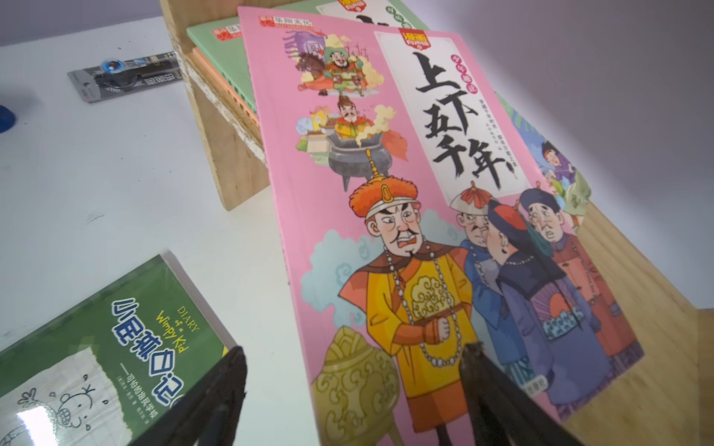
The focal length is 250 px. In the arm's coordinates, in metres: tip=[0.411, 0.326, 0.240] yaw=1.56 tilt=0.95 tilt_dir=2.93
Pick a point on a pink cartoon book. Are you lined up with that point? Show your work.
Pink cartoon book: at (386, 193)
Where the gripper would land if lowered straight down: (352, 360)
Error right in the picture ≈ 0.015 m
Error up in the picture ≈ 0.068 m
Picture right, in the arm's axes = (cos(yaw), sin(yaw)) = (cos(1.56), sin(1.56)) = (0.011, 1.000)
Picture up, in the arm's axes = (-sin(yaw), cos(yaw)) = (-1.000, 0.011)
Move = error right × picture right + error up × picture up = 0.015 × (0.011, 1.000) + 0.068 × (-1.000, 0.011) = (-0.068, 0.016) m
Target = tip + move = (0.411, 0.326) + (-0.068, 0.016) = (0.343, 0.342) m
Length of the move = √((-0.068)² + 0.016²) = 0.070 m
Lined up (within 0.02 m)? 0.070 ≥ 0.02, so no
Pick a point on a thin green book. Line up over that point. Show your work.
Thin green book: at (216, 38)
Where the gripper would land if lowered straight down: (352, 360)
Error right in the picture ≈ -0.084 m
Error up in the picture ≈ 0.158 m
Picture right, in the arm's axes = (cos(yaw), sin(yaw)) = (cos(1.56), sin(1.56)) = (0.011, 1.000)
Picture up, in the arm's axes = (-sin(yaw), cos(yaw)) = (-1.000, 0.011)
Move = error right × picture right + error up × picture up = -0.084 × (0.011, 1.000) + 0.158 × (-1.000, 0.011) = (-0.159, -0.082) m
Target = tip + move = (0.411, 0.326) + (-0.159, -0.082) = (0.252, 0.244) m
Length of the move = √((-0.159)² + (-0.082)²) = 0.179 m
Already lined up (within 0.02 m)? 0.179 ≥ 0.02, so no
